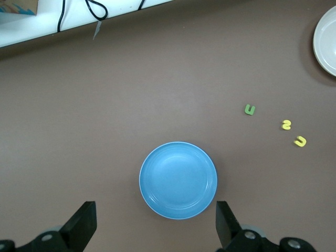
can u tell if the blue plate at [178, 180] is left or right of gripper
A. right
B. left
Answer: A
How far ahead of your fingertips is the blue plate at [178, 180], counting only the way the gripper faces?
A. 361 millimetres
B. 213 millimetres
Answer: A
